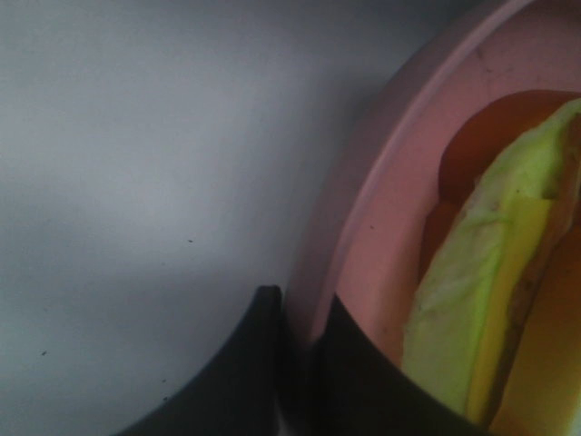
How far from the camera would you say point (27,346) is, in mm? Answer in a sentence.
Point (27,346) has a depth from the camera of 178 millimetres.
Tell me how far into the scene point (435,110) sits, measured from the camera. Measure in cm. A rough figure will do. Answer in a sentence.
Along the camera's viewing axis, point (435,110) is 13 centimetres out.
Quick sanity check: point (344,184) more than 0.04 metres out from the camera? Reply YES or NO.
YES.
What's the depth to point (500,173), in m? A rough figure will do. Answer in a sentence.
The estimated depth of point (500,173) from the camera is 0.12 metres.
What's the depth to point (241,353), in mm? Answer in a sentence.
The camera is separated from point (241,353) by 83 millimetres.
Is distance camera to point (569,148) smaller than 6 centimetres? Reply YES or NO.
NO.
